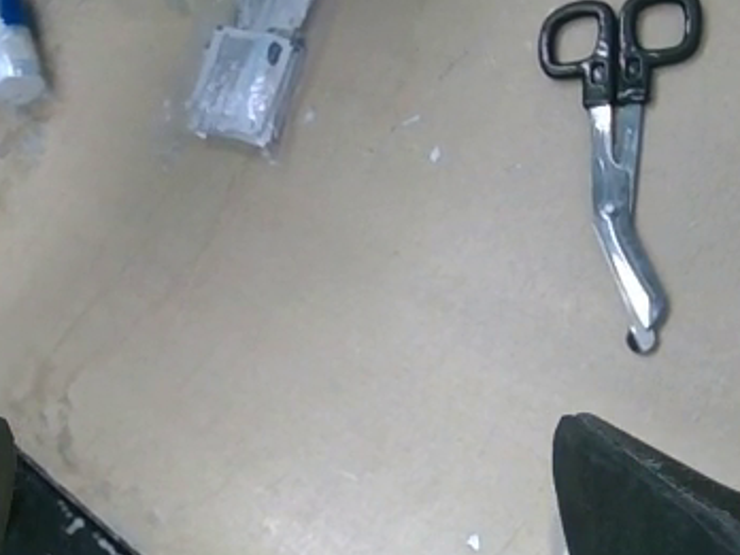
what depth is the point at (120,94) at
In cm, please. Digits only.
51.1
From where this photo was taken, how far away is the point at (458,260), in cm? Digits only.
39.5
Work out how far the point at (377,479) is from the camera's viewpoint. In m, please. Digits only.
0.388
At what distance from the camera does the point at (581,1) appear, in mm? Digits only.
397
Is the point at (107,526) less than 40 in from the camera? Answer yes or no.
Yes.
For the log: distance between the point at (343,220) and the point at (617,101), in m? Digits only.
0.127
